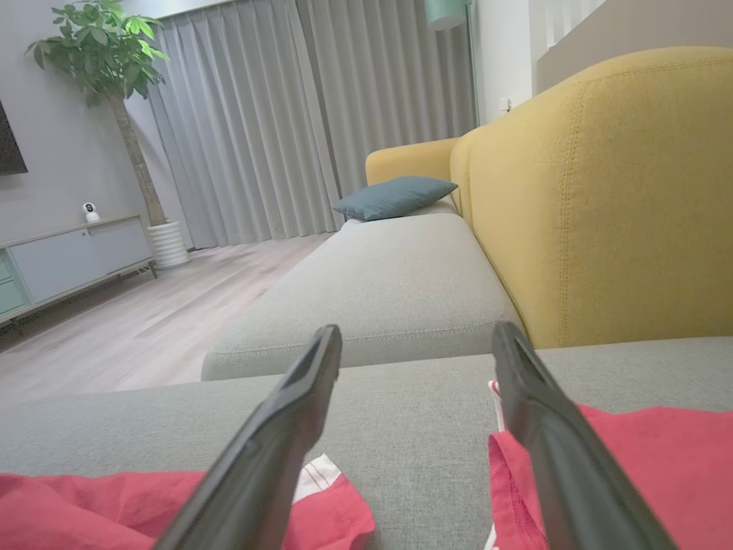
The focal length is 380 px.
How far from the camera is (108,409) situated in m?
0.452

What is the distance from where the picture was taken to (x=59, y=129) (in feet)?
9.529

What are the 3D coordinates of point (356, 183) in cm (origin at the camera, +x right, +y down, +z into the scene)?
(-8.2, -88.0, 377.7)

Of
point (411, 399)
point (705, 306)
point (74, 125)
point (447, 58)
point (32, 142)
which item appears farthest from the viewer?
point (447, 58)

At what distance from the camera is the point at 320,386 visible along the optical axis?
88 mm

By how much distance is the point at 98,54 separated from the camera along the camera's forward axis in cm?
305.1

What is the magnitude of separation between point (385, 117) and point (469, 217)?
2328mm

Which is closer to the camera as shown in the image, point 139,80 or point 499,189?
point 499,189

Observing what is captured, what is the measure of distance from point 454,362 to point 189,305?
2.109m

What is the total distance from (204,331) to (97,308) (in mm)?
1226

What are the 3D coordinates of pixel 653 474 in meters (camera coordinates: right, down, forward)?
(0.146, 0.101, 0.166)

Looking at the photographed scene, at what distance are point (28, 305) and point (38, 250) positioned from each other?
0.318 meters

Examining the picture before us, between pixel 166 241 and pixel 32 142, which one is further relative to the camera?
pixel 166 241

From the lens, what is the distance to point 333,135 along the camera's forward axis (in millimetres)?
3705

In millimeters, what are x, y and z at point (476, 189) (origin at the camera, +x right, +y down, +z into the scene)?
(378, -296, 1288)

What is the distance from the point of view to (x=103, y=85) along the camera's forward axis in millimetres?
3162

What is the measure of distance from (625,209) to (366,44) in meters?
3.586

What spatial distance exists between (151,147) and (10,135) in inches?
52.54

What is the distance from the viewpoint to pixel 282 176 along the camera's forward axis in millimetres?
3855

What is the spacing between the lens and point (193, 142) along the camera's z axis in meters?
3.897

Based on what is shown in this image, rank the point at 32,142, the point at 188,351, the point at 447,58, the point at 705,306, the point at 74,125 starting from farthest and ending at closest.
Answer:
the point at 447,58 > the point at 74,125 > the point at 32,142 > the point at 188,351 > the point at 705,306

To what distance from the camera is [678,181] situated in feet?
1.313

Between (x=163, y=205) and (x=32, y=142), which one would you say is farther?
(x=163, y=205)
